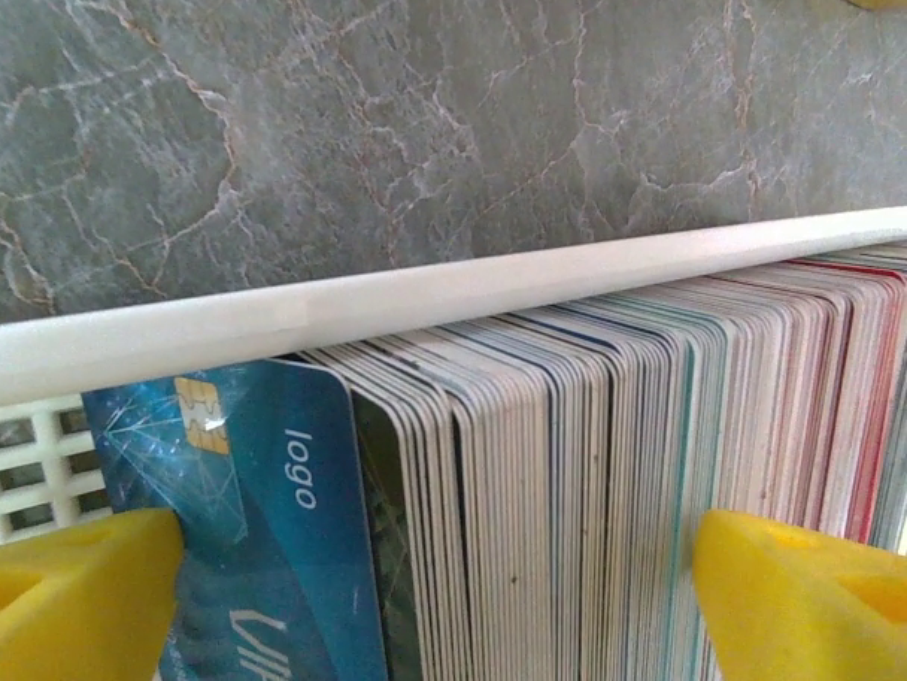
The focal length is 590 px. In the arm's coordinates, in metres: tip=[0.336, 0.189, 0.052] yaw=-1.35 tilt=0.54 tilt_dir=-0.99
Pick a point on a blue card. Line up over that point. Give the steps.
Blue card: pixel (273, 532)
Going straight down, the gripper lands at: (438, 537)
Offset right in the image ≈ -0.026 m
Offset up in the image ≈ 0.012 m
Image right, in the arm's axes = (cos(yaw), sin(yaw)) = (cos(-1.35), sin(-1.35)) = (0.219, -0.976)
Image up, in the arm's axes = (-sin(yaw), cos(yaw)) = (0.976, 0.219)
Move = offset right * image right + offset up * image up = -0.026 * (0.219, -0.976) + 0.012 * (0.976, 0.219) = (0.006, 0.028) m
Target = tip + move = (0.336, 0.189) + (0.006, 0.028) = (0.342, 0.217) m
Distance to move = sqrt(0.006^2 + 0.028^2) = 0.029 m
Lined up before the move (within 0.02 m)? 0.029 >= 0.02, so no
